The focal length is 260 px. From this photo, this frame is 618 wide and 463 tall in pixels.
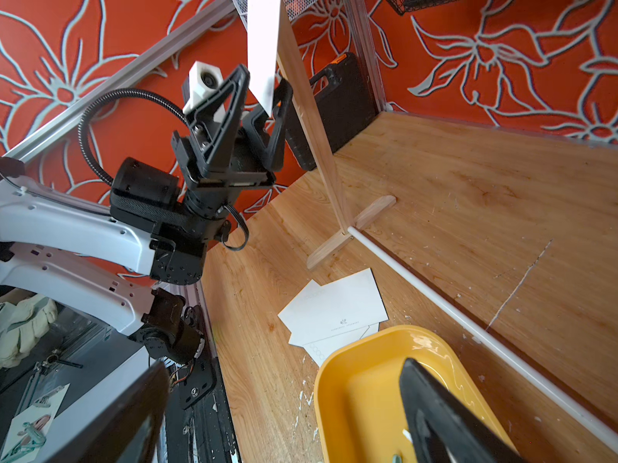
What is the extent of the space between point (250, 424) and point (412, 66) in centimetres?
80.9

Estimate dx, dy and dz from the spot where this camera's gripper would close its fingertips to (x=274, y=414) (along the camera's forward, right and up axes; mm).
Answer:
(289, -45, -204)

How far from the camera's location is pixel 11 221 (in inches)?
10.26

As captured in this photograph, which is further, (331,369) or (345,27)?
(345,27)

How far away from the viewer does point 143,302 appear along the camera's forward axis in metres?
0.391

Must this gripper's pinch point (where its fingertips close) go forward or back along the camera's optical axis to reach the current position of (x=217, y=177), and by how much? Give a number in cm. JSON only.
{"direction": "forward", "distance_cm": 15.4}

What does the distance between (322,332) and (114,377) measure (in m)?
0.505

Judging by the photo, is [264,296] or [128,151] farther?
[128,151]

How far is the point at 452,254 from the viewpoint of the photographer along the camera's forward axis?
437mm

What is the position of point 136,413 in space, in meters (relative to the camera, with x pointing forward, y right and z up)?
(0.072, -0.050, -0.049)

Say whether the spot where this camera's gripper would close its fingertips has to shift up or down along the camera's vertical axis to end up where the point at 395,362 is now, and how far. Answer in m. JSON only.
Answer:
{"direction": "down", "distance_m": 0.113}

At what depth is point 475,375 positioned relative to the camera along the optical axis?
1.082ft

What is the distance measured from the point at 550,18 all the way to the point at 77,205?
72.7 centimetres

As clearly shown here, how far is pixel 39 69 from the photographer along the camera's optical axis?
448 mm

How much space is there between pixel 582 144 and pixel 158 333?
2.501ft

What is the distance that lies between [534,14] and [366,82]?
0.407 m

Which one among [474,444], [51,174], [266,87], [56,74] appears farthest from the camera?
[51,174]

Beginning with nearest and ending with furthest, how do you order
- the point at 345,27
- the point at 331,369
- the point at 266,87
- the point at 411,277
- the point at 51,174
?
the point at 266,87 < the point at 331,369 < the point at 411,277 < the point at 51,174 < the point at 345,27

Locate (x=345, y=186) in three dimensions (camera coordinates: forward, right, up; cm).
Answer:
(66.0, 8.9, 10.6)

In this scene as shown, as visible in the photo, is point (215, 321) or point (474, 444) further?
point (215, 321)

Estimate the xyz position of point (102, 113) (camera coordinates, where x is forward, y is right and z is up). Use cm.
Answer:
(52.3, -45.3, 24.1)

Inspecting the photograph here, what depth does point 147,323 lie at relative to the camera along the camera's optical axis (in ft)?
1.283

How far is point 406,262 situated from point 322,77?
0.524 meters

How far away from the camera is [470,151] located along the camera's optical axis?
0.564 metres

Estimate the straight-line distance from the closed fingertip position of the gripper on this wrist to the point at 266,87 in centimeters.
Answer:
21.4

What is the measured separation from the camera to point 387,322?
409mm

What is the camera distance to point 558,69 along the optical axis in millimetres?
465
